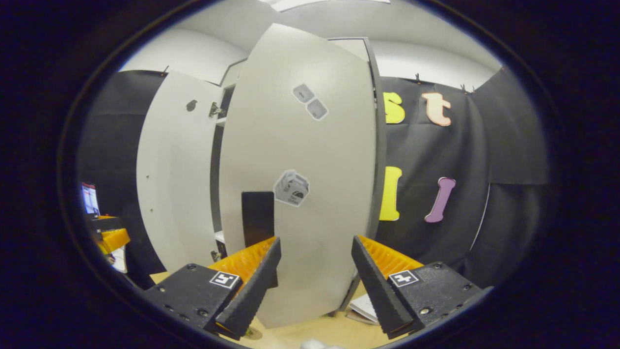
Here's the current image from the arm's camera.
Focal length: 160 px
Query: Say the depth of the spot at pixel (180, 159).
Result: 13.4 in
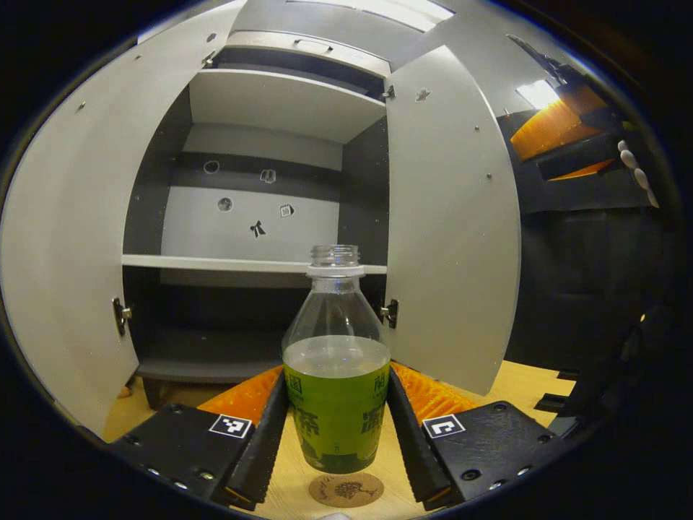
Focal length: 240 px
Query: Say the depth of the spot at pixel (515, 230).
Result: 8.5 in
